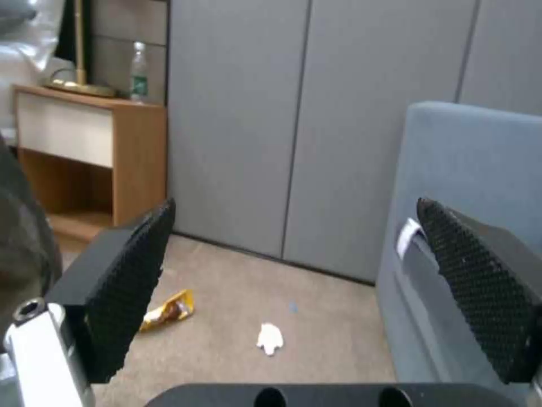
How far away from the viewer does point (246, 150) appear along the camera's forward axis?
3.774 feet

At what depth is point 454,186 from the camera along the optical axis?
33.05 inches

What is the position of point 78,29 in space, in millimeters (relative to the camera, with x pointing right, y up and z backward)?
(-719, 487, -1027)

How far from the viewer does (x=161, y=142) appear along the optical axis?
1184 mm

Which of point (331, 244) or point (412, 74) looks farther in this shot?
point (331, 244)

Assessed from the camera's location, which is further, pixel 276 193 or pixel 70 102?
pixel 276 193

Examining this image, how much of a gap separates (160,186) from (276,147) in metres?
0.539

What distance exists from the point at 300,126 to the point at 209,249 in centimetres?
54.4

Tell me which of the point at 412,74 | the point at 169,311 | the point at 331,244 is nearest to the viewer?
the point at 169,311

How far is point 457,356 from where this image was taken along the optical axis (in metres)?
0.458

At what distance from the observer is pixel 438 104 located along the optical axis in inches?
34.39

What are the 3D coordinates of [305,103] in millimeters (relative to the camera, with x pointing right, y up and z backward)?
(130, 288, -1057)

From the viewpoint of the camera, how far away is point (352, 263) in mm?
1135

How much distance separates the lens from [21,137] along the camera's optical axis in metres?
0.978

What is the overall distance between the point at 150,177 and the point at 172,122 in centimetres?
20.4

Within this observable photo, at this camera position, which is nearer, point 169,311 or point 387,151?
point 169,311

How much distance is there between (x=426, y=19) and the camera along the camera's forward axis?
91.5 cm

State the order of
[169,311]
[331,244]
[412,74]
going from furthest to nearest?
[331,244] → [412,74] → [169,311]

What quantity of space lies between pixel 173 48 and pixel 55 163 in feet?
1.973

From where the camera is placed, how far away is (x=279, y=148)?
1.117m

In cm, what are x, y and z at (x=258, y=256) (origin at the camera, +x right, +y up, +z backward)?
(-5.7, -17.5, -121.1)

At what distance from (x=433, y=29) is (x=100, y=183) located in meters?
1.477

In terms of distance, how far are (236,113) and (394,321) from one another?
80.4 centimetres
